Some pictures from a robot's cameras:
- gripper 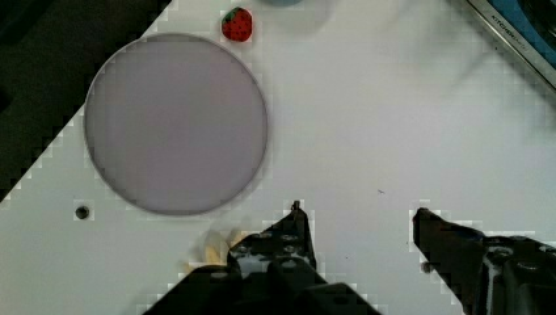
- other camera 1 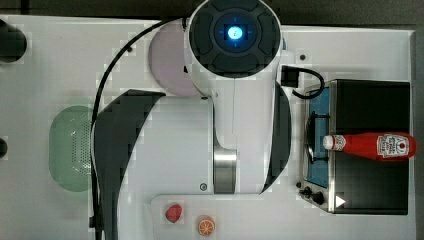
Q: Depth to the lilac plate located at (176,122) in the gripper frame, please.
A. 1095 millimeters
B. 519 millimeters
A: B
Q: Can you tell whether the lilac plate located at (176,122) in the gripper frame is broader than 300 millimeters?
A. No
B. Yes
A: A
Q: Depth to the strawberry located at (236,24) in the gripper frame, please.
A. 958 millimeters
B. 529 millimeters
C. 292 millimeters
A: B
